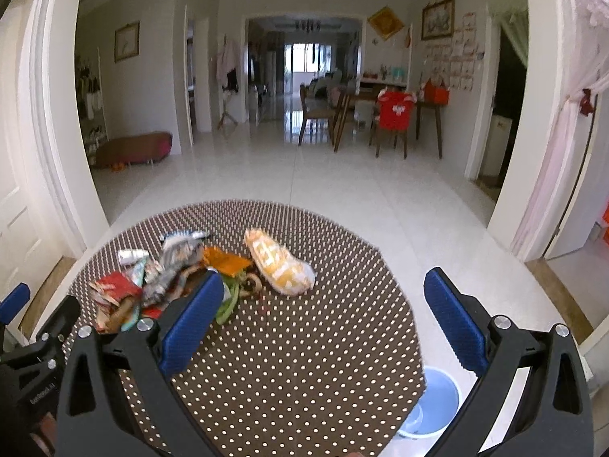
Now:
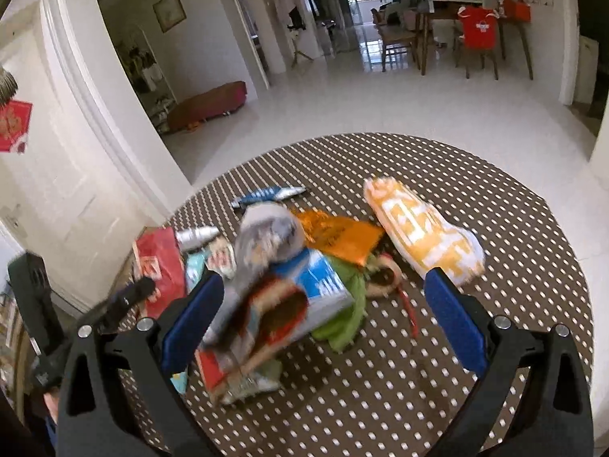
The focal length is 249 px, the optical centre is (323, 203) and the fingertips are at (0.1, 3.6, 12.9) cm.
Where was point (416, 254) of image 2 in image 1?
[268, 272]
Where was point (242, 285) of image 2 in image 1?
[166, 280]
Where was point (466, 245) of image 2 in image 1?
[299, 268]
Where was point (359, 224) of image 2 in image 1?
[240, 258]
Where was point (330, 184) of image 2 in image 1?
[229, 235]
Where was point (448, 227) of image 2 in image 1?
[290, 258]
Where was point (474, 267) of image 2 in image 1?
[305, 281]
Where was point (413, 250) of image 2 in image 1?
[267, 269]
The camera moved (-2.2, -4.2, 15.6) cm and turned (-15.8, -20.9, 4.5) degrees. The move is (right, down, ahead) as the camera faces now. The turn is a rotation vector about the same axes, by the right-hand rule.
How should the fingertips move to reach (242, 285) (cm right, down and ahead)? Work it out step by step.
In image 1: (166, 280)
Lens distortion: too large to triangulate
Depth by eye ≈ 14.2 cm
Right of the camera ≈ -5.0 cm
Down from the camera ≈ 5.0 cm
Offset = (right, down, depth) - fingertips = (-5.0, 5.0, 14.2) - (0.1, 3.6, 12.9) = (-5.1, 1.4, 1.3) cm
Is that point where the fingertips would close? no
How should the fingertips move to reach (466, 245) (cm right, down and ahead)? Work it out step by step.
In image 1: (299, 268)
Lens distortion: too large to triangulate
Depth by eye ≈ 18.2 cm
Right of the camera ≈ 11.9 cm
Down from the camera ≈ 3.5 cm
Offset = (right, down, depth) - fingertips = (11.9, 3.5, 18.2) - (0.1, 3.6, 12.9) = (11.8, -0.1, 5.3) cm
Is that point where the fingertips would close? no
